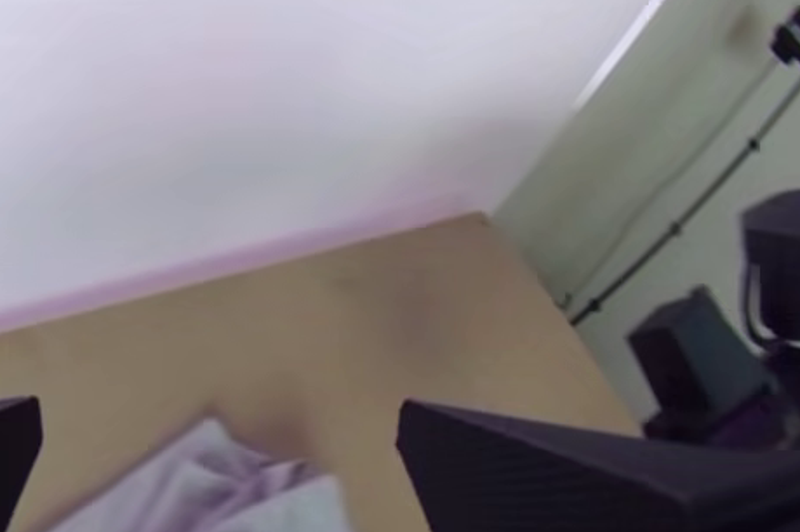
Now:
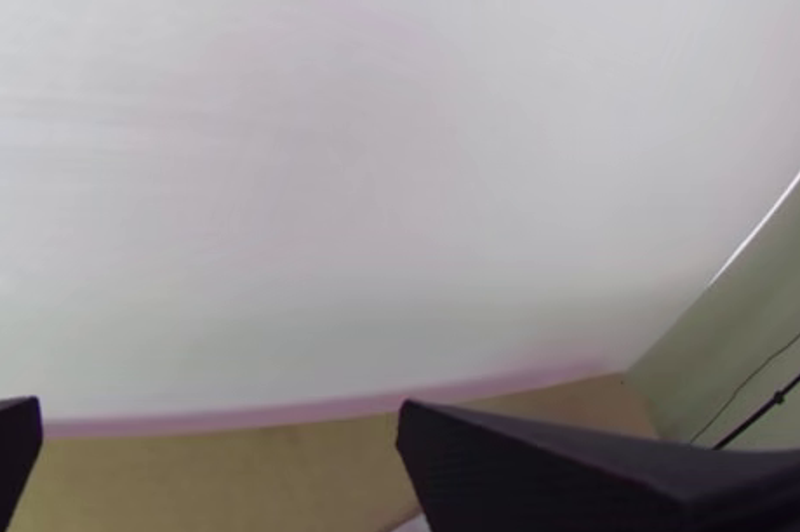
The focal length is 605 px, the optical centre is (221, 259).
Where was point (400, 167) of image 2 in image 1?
out of view
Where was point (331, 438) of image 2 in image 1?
[74, 338]
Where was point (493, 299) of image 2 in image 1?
[256, 129]
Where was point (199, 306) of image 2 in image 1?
out of view
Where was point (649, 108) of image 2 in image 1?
out of view
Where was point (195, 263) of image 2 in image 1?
out of view
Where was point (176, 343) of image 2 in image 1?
out of view
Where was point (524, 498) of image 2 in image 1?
on the gripper
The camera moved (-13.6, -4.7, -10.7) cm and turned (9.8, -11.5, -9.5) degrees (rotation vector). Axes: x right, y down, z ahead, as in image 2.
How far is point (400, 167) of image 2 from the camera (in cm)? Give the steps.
Same point in image 1: out of view, so can't triangulate
Estimated depth ≈ 35.8 cm
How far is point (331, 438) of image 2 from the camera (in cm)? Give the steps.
Same point in image 1: (74, 338)
Lens distortion: too large to triangulate
Estimated depth ≈ 53.3 cm
